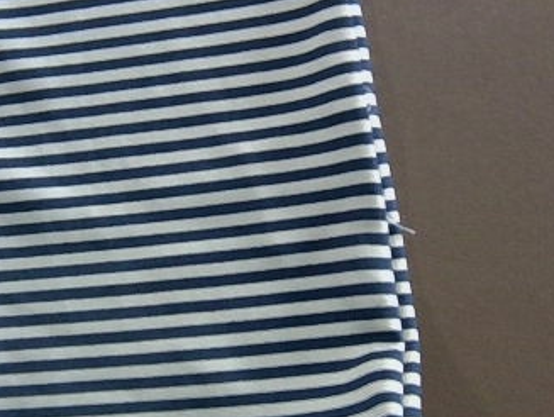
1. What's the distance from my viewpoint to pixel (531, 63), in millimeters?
About 210 millimeters from the camera.
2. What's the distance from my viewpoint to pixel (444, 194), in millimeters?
About 207 millimeters from the camera.
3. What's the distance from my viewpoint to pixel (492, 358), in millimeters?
About 199 millimeters from the camera.
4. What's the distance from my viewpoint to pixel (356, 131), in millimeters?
About 208 millimeters from the camera.
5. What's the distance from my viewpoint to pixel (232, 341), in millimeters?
About 205 millimeters from the camera.
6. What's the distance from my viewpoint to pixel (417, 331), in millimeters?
About 202 millimeters from the camera.
